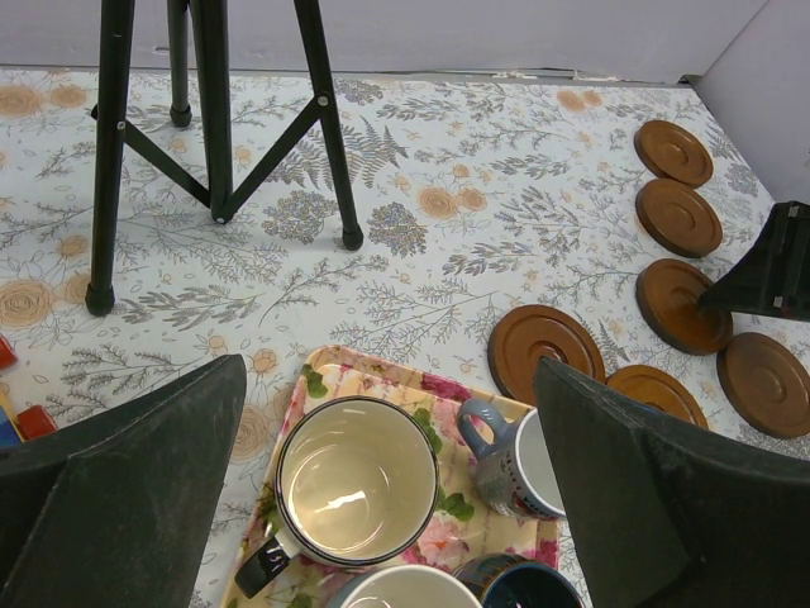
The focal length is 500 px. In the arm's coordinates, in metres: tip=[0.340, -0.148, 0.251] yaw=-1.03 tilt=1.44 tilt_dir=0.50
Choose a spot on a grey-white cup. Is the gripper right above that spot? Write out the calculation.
Grey-white cup: at (522, 462)
Spot straight below the gripper: (301, 501)
Error right in the picture ≈ 0.120 m
Error up in the picture ≈ 0.014 m
Picture right, in the arm's axes = (cos(yaw), sin(yaw)) = (cos(-1.03), sin(-1.03)) = (0.515, -0.857)
Picture up, in the arm's axes = (-sin(yaw), cos(yaw)) = (0.857, 0.515)
Move = error right × picture right + error up × picture up = 0.120 × (0.515, -0.857) + 0.014 × (0.857, 0.515) = (0.074, -0.096) m
New position = tip + move = (0.340, -0.148) + (0.074, -0.096) = (0.414, -0.244) m
Distance to move = √(0.074² + (-0.096)²) = 0.121 m
Lined up (within 0.02 m)? 0.121 ≥ 0.02, so no
